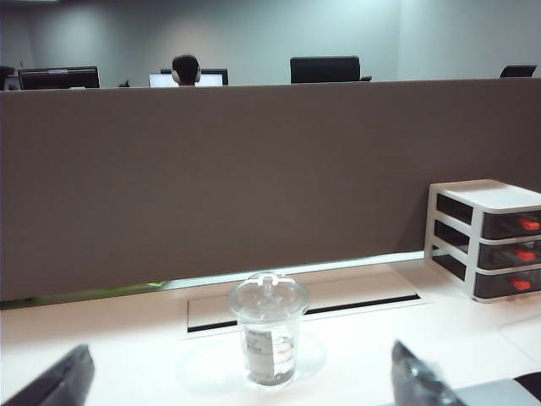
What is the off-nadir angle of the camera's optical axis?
~74 deg

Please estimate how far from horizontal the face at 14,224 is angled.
~87 deg

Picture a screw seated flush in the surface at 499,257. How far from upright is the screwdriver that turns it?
~86 deg

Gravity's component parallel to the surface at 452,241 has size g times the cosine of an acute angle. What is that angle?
~6 deg

